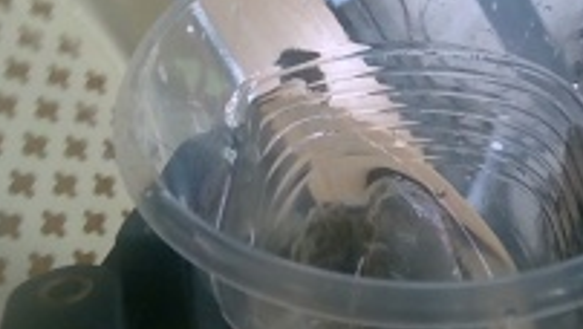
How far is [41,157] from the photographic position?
0.17 meters

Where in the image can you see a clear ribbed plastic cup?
(419,209)

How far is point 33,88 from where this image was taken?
6.87 inches

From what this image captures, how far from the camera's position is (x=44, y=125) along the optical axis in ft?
0.57

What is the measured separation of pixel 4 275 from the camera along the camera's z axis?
0.506 ft

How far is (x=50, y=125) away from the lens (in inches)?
6.88

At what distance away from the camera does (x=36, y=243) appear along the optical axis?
6.39 inches
